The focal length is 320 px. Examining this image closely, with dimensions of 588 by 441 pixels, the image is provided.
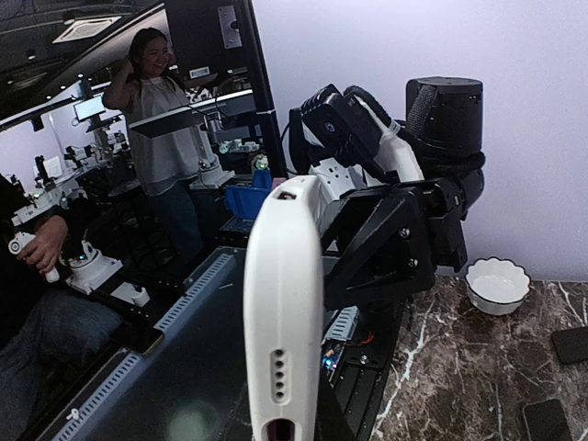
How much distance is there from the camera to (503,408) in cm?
32.7

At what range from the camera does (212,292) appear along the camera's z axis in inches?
28.22

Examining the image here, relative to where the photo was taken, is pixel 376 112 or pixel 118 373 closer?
pixel 376 112

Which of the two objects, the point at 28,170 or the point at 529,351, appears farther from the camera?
the point at 28,170

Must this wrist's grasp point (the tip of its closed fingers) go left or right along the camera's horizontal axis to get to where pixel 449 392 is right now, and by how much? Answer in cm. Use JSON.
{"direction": "right", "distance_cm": 4.5}

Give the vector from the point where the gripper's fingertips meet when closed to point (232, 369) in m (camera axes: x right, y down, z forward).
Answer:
(-0.093, 0.212, 0.419)

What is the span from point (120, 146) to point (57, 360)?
2.833 m

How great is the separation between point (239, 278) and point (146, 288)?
25.9 centimetres

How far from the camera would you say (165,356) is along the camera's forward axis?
55.8 centimetres

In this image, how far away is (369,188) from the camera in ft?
0.750

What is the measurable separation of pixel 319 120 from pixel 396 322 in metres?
0.455

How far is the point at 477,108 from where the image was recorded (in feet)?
0.678

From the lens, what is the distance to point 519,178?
0.491 m

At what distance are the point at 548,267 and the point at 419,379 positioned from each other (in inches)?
16.71

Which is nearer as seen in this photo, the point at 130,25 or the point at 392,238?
the point at 392,238

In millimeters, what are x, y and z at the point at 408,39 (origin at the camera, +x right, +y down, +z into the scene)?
(217, -321, 462)

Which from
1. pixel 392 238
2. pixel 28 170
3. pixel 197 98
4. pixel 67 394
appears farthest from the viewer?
pixel 28 170

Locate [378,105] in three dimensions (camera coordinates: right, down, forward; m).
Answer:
(0.061, -0.075, 0.188)

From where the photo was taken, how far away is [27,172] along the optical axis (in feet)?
7.858

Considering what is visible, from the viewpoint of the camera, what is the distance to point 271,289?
1.92 inches

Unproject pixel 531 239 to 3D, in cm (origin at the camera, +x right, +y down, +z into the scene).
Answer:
(52.4, 3.8, 52.8)

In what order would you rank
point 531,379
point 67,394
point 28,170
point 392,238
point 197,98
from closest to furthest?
point 392,238 < point 531,379 < point 67,394 < point 197,98 < point 28,170

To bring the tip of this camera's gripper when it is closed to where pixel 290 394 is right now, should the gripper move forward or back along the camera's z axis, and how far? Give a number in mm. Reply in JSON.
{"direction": "back", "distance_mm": 44}

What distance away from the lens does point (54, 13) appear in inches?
99.95

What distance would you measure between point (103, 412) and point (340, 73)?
0.607 m

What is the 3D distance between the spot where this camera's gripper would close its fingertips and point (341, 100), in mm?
154

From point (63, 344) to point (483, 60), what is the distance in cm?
115.8
